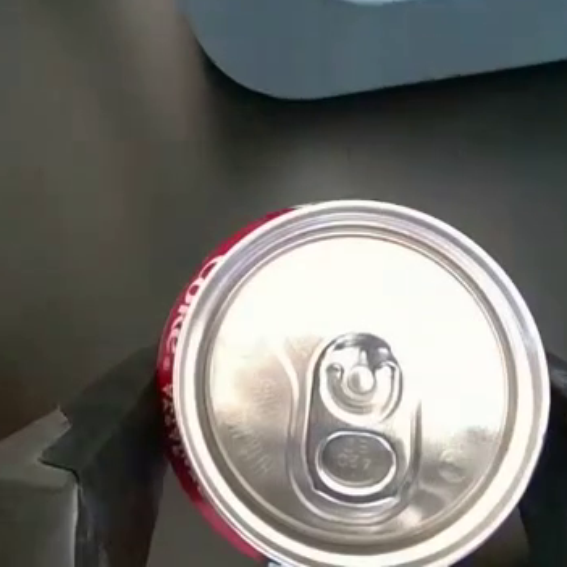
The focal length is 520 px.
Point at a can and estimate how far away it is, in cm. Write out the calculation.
Location: (352, 365)
Edges: (160, 383), (546, 383)
Size in the image = 546 - 160 = 386 px
Real size ~ 5.5 cm
Distance from the camera = focal length * real size / size in the image = 520 * 5.5 / 386 = 7.4 cm
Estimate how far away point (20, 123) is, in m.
0.222
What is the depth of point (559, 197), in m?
0.207
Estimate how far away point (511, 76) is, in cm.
21.8
